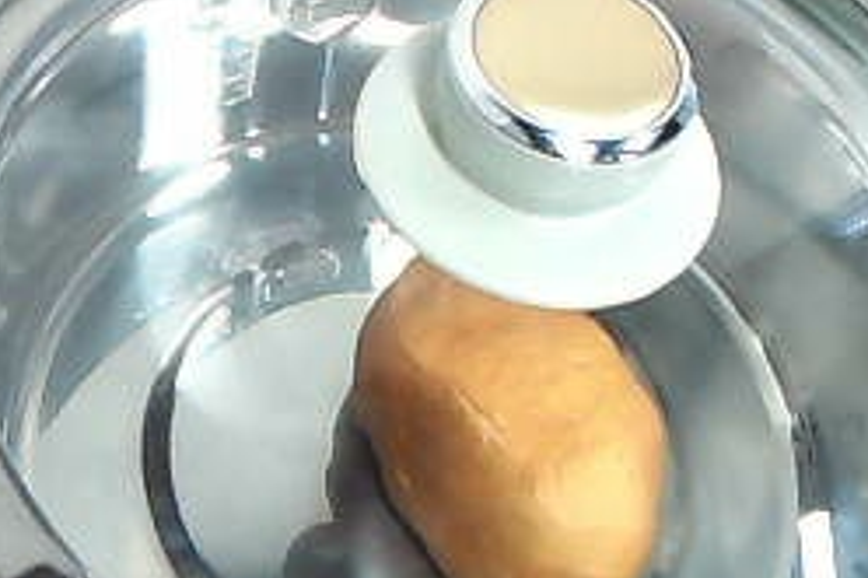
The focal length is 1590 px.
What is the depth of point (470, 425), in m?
0.349
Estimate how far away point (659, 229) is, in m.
0.294
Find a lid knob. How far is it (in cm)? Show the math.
Location: (530, 138)
Endpoints: (450, 16), (655, 286)
Apparent size = √((655 - 450)² + (286 - 16)²) = 339 px
Real size ≈ 6.2 cm
Depth = focal length × real size / apparent size = 1590 × 6.2 / 339 = 29.1 cm
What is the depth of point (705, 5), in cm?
38.3
